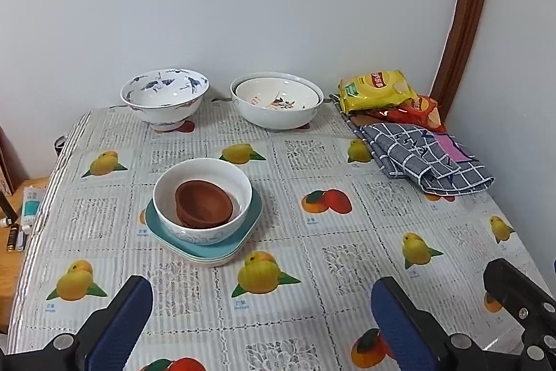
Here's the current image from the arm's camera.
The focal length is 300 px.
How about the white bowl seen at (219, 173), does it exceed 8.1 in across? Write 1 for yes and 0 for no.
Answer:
0
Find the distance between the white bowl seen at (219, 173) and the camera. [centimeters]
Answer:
approx. 40 cm
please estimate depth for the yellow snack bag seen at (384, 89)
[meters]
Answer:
approx. 0.61 m
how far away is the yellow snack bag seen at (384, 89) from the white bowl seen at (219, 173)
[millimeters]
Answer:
approx. 451 mm
